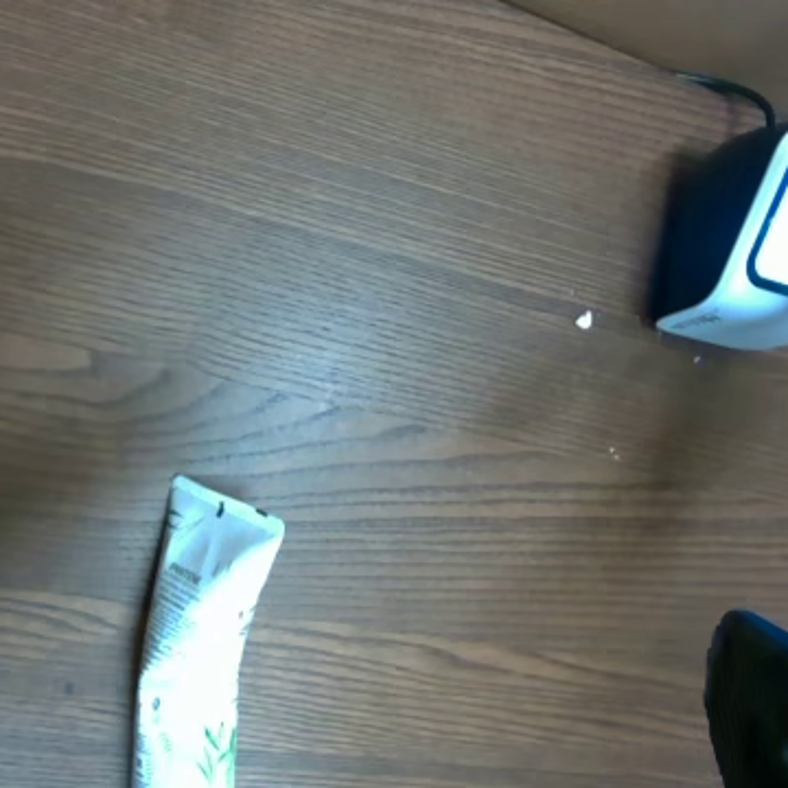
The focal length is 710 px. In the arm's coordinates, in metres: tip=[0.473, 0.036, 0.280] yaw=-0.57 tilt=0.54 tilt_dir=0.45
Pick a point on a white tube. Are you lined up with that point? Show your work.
White tube: pixel (222, 535)
Spot straight below the gripper: (161, 461)
Gap right in the picture ~ 0.025 m
Gap up in the picture ~ -0.032 m
Picture right, in the arm's axes = (cos(yaw), sin(yaw)) = (cos(-0.57), sin(-0.57)) = (0.842, -0.540)
Picture up, in the arm's axes = (-sin(yaw), cos(yaw)) = (0.540, 0.842)
Move = gap right * picture right + gap up * picture up = 0.025 * (0.842, -0.540) + (-0.032) * (0.540, 0.842) = (0.004, -0.040) m
New position = tip + move = (0.473, 0.036) + (0.004, -0.040) = (0.477, -0.004) m
Length of the move = sqrt(0.004**2 + (-0.040)**2) = 0.040 m
Lined up (within 0.02 m)? 0.040 >= 0.02, so no
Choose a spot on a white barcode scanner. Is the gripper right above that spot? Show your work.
White barcode scanner: pixel (780, 206)
Spot straight below the gripper: (161, 461)
Gap right in the picture ~ 0.319 m
Gap up in the picture ~ 0.140 m
Picture right, in the arm's axes = (cos(yaw), sin(yaw)) = (cos(-0.57), sin(-0.57)) = (0.842, -0.540)
Picture up, in the arm's axes = (-sin(yaw), cos(yaw)) = (0.540, 0.842)
Move = gap right * picture right + gap up * picture up = 0.319 * (0.842, -0.540) + 0.140 * (0.540, 0.842) = (0.344, -0.054) m
New position = tip + move = (0.473, 0.036) + (0.344, -0.054) = (0.817, -0.018) m
Length of the move = sqrt(0.344**2 + (-0.054)**2) = 0.348 m
Lined up (within 0.02 m)? 0.348 >= 0.02, so no
